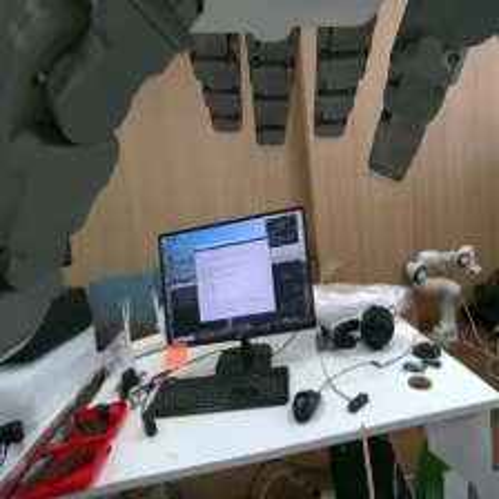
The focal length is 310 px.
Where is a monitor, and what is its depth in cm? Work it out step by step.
Location: (243, 279)
Endpoints: (165, 299), (309, 285)
Apparent size = √((309 - 165)² + (299 - 285)²) = 145 px
Real size ≈ 52.1 cm
Distance = focal length × real size / apparent size = 310 × 52.1 / 145 = 111.4 cm
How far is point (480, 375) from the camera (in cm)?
217.9
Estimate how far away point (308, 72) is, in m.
2.500
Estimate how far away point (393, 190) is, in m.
2.621
